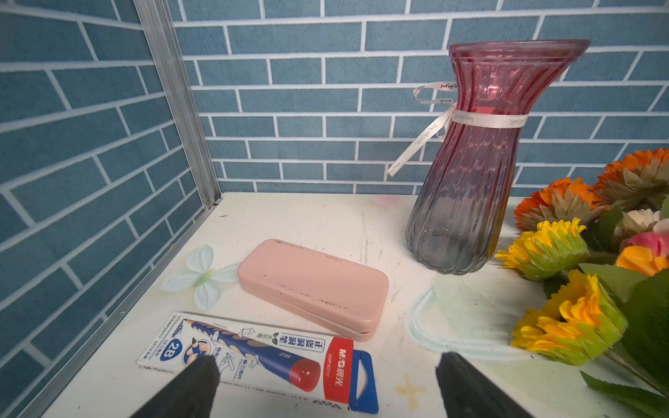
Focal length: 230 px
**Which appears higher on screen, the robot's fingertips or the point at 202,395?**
the robot's fingertips

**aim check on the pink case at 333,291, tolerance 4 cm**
nope

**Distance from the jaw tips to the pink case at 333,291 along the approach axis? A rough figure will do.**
12 cm

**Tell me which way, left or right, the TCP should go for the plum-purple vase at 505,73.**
right

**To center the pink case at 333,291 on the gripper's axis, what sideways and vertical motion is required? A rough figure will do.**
1 cm right; 7 cm down

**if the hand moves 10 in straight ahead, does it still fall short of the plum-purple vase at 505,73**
nope

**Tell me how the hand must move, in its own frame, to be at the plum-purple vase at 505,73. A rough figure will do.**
14 cm right; 10 cm up; 14 cm forward

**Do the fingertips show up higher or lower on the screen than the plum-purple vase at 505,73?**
lower

